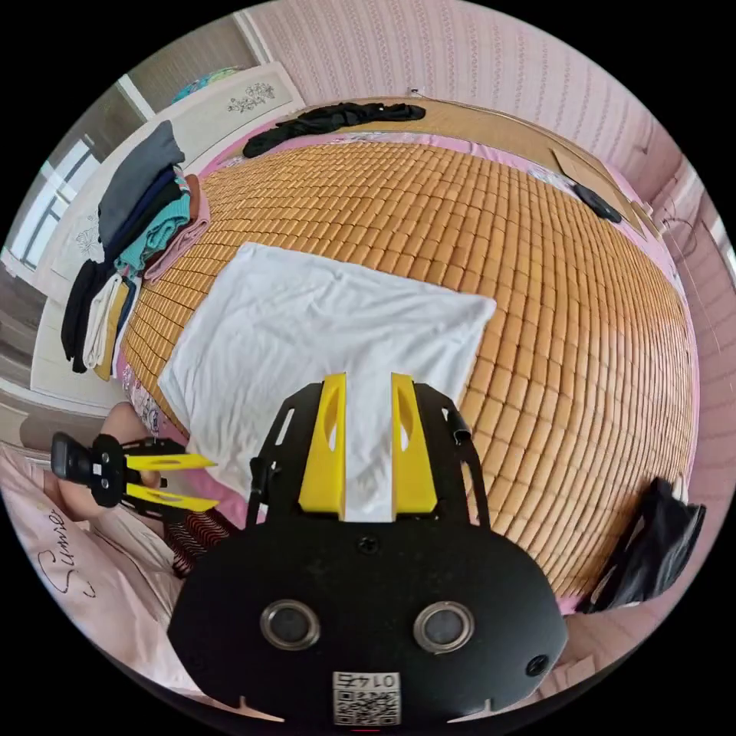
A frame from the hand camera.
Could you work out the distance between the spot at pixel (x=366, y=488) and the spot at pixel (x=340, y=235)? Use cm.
35 cm
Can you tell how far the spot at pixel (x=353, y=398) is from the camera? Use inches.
9 in
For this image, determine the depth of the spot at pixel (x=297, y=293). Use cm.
28 cm
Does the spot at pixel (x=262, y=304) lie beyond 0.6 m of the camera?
no
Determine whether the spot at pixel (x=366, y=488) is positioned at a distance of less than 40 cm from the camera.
yes
